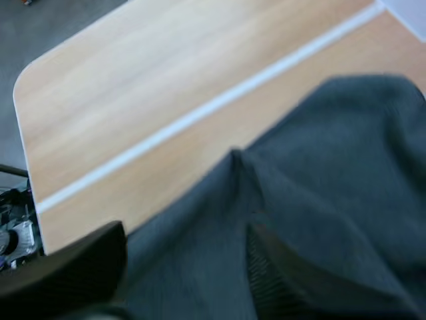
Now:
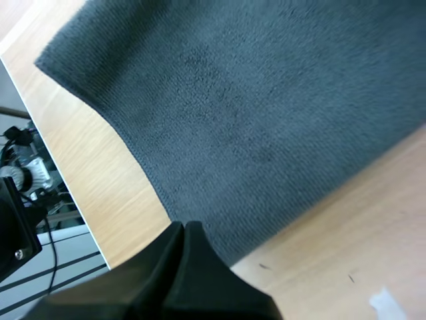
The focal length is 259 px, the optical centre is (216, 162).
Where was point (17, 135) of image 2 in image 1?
[14, 196]
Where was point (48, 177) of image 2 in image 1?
[33, 242]
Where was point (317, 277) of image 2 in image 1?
out of view
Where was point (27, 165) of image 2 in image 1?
[16, 227]
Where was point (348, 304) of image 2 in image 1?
out of view
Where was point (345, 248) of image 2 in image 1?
out of view
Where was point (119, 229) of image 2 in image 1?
out of view
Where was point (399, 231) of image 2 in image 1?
out of view
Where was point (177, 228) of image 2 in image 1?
on the gripper
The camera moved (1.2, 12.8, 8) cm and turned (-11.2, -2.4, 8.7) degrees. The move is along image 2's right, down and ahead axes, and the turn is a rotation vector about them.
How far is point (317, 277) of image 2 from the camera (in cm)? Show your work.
Match in image 1: out of view, so can't triangulate
Depth ≈ 14.9 cm
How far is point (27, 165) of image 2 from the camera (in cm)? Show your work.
Match in image 1: (16, 227)
Lens distortion: small
Without the rotation = (16, 227) rotated by (11.2, 2.4, -8.7) degrees = (47, 201)
Shift in y = 201 − 165 = 36 px
Pixels from centre = 201 − 162 = 39 px
Depth = (focal length × move down − pixels from centre × move ahead) ÷ shift = (259 × 12.8 − 39 × 8) ÷ 36 = (3315.2 − 312) ÷ 36 = 3003.2 ÷ 36 = 83.4 cm
